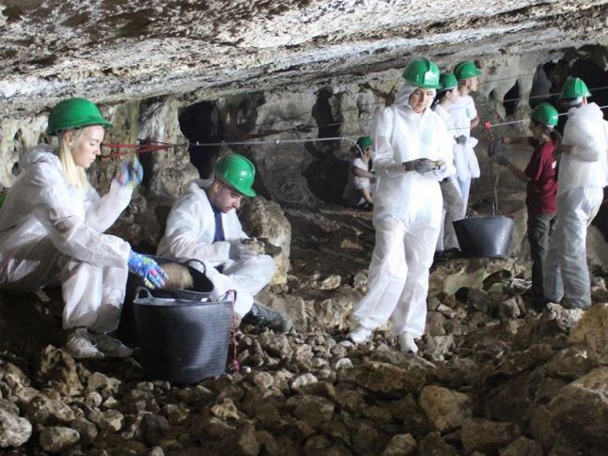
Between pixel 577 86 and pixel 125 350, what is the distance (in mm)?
3628

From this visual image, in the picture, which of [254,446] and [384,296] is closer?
[254,446]

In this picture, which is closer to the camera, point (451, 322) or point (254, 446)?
point (254, 446)

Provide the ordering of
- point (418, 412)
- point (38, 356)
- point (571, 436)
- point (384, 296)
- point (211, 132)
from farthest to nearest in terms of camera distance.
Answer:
point (211, 132) → point (384, 296) → point (38, 356) → point (418, 412) → point (571, 436)

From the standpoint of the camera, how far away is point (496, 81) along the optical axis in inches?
381

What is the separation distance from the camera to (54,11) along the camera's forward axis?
3.12 meters

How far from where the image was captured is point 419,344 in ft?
17.6

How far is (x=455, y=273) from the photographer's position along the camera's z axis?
725 cm

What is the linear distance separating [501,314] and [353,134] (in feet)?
12.2

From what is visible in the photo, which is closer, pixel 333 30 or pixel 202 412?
pixel 202 412

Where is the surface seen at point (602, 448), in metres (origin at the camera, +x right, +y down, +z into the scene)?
(0.98, 0.72, 2.92)

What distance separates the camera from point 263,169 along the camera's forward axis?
398 inches

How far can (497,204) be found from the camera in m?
8.52

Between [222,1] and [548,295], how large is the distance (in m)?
3.93

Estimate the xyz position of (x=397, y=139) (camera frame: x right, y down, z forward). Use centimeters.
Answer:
(54, -52, 532)

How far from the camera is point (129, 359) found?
15.1 ft

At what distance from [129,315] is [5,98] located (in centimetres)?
134

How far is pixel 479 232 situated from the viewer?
700cm

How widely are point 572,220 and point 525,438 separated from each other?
335 cm

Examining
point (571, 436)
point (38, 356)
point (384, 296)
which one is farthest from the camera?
point (384, 296)

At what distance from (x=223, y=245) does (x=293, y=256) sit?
2.57 meters

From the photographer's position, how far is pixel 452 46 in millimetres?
6726

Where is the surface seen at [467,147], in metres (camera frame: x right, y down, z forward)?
(1.40, -0.69, 7.75)
